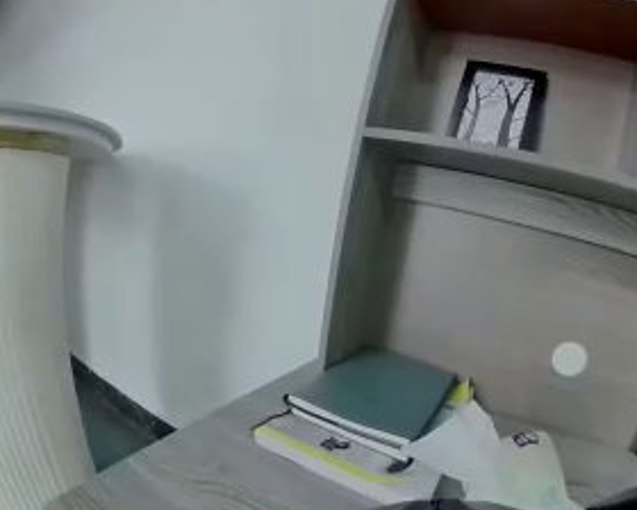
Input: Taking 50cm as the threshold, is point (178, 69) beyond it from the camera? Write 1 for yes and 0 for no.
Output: 1
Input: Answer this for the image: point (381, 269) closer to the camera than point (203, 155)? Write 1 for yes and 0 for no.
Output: 1
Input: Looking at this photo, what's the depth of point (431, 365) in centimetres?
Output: 47.1cm
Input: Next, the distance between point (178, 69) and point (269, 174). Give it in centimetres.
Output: 40.7cm
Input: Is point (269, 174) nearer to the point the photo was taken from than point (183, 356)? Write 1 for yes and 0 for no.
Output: 1
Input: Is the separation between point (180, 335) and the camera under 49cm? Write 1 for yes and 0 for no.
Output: 0
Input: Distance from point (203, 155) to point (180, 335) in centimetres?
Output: 39.4cm
